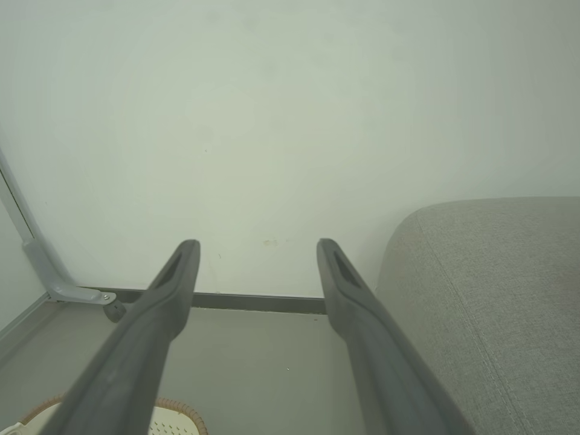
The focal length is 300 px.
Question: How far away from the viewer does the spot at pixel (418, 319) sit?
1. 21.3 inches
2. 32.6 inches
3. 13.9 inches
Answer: 3.

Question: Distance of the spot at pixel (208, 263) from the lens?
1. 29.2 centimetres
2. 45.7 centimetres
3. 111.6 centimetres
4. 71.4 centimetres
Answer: 4.

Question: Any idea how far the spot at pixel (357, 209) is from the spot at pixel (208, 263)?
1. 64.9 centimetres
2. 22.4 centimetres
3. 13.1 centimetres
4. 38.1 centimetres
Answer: 4.

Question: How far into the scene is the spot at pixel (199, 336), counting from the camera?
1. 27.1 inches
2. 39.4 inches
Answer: 1.

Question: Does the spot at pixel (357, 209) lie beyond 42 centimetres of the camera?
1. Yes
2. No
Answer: 1.

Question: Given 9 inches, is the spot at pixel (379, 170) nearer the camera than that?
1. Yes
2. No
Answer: 2.

